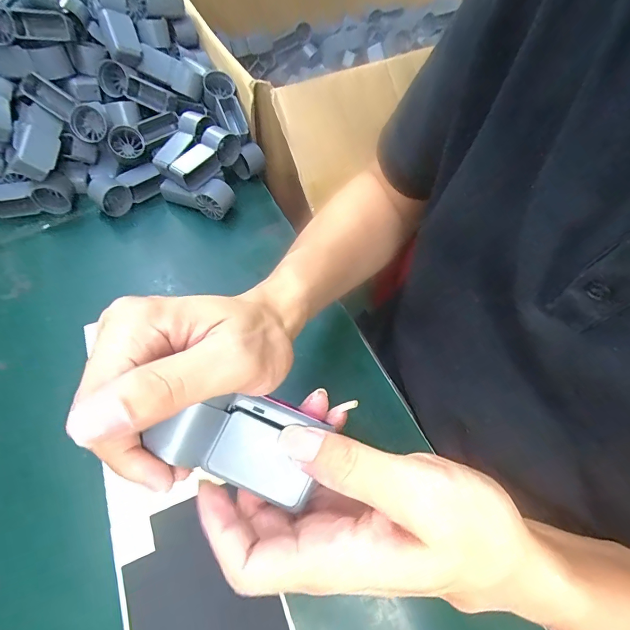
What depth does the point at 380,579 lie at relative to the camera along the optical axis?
0.145 meters

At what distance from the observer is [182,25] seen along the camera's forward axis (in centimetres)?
55.5

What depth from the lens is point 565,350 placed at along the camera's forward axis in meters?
0.239

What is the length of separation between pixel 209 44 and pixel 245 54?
31.9 cm

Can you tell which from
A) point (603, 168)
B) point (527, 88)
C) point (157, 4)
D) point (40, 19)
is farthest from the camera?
point (157, 4)

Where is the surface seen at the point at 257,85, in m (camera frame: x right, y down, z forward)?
(-0.069, -0.276, 0.447)

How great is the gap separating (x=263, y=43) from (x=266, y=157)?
47.8 cm

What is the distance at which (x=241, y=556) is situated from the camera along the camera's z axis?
161 millimetres

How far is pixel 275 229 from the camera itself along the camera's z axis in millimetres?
469

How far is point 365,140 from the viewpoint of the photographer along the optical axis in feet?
1.616

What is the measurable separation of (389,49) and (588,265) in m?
0.828

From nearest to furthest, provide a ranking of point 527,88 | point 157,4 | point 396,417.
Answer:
point 527,88 → point 396,417 → point 157,4

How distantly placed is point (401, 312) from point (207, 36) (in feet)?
1.689

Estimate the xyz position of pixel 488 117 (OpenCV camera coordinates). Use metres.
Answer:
(0.104, -0.118, 0.223)

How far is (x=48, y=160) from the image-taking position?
44.5 centimetres

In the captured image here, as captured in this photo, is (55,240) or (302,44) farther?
(302,44)

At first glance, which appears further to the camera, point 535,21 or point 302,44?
point 302,44

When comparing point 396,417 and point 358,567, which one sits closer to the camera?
point 358,567

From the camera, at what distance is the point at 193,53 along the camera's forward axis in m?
0.556

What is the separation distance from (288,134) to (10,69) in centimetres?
37.6

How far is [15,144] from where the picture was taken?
16.93 inches

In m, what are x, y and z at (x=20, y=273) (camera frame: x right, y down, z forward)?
(-0.329, -0.047, 0.414)

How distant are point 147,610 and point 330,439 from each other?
221mm
